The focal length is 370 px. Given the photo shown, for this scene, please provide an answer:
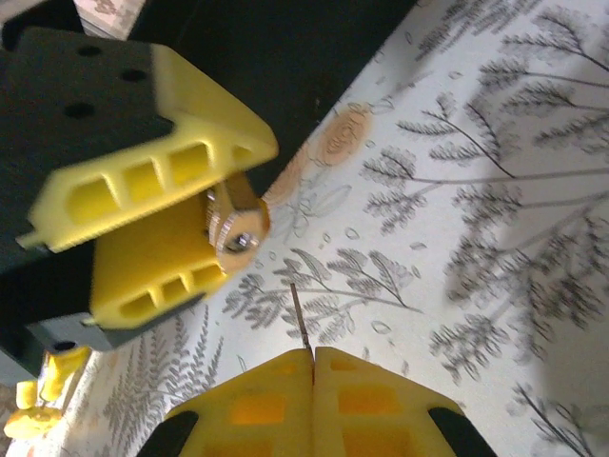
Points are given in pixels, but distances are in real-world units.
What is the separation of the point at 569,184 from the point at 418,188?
1.68 inches

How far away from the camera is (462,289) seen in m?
0.099

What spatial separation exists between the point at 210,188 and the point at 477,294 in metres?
0.077

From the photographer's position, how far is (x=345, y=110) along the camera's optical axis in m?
0.165

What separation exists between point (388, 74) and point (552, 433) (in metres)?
0.131

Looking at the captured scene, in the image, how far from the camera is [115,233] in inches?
4.61

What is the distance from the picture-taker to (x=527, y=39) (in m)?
0.108

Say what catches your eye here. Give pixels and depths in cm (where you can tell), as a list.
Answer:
- key (299, 318)
- small brass padlock (238, 228): 10.2 cm

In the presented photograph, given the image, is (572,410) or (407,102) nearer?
(572,410)

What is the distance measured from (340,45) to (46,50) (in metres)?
0.100

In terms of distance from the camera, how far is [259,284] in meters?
0.172

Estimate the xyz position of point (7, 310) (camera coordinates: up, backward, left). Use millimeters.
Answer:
(-22, -96, 78)

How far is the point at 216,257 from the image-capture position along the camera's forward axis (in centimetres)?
11.7

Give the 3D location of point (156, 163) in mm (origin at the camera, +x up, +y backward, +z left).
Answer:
(15, -85, 35)

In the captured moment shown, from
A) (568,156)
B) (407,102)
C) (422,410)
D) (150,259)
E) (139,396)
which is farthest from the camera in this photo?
(139,396)

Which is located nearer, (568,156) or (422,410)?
(422,410)

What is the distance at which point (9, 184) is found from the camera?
6.7cm

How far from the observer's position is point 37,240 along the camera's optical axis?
0.078 meters
